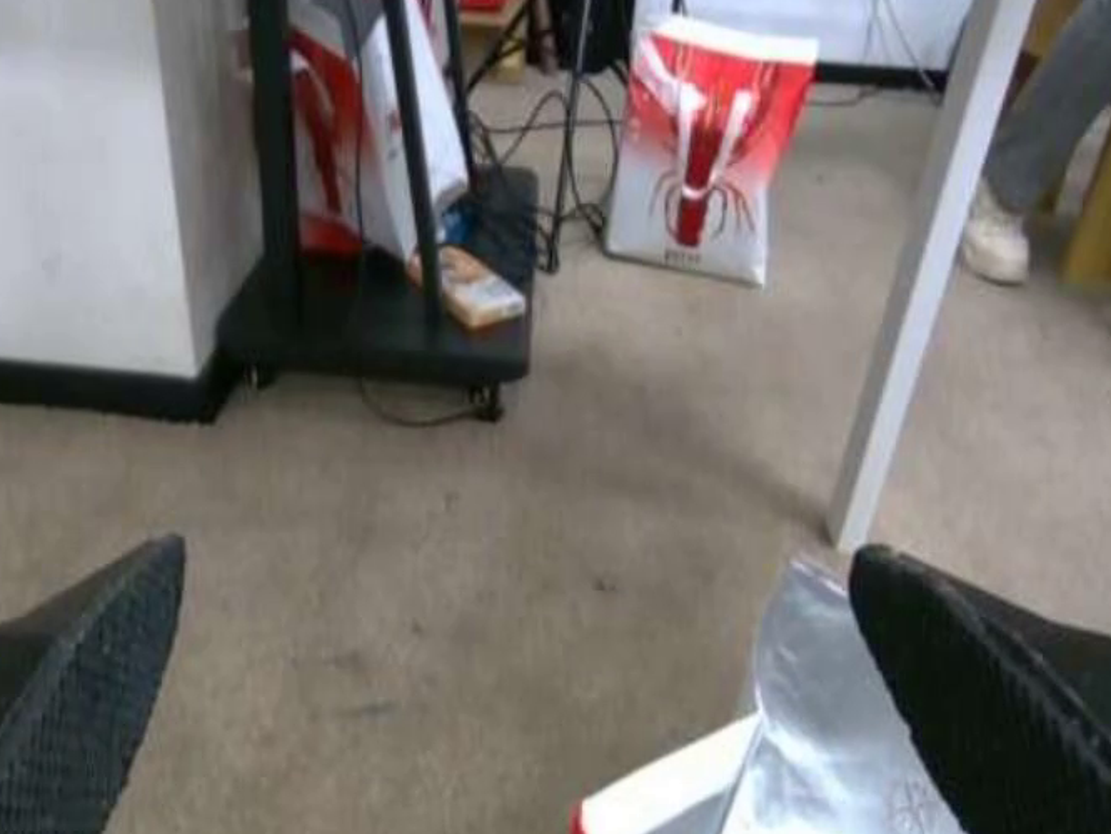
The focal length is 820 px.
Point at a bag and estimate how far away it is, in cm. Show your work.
Position in the image: (718, 92)
Edge pixels: (624, 129), (778, 161)
Size in the image = √((778 - 624)² + (161 - 129)²) = 157 px
Actual size ≈ 25.9 cm
Depth = focal length · actual size / size in the image = 820 · 25.9 / 157 = 135.3 cm
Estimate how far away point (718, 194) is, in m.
1.397
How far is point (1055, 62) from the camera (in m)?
1.392
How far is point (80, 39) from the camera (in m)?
0.876
